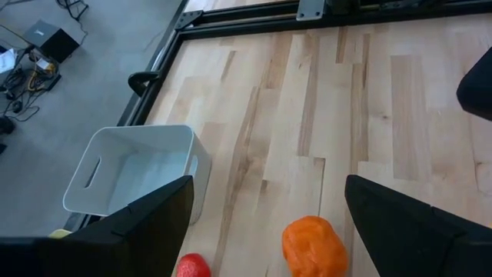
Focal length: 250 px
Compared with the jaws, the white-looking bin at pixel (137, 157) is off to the left.
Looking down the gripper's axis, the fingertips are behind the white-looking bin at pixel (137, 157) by 33 cm.
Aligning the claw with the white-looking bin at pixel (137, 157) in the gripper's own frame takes 22 cm left and 13 cm down.
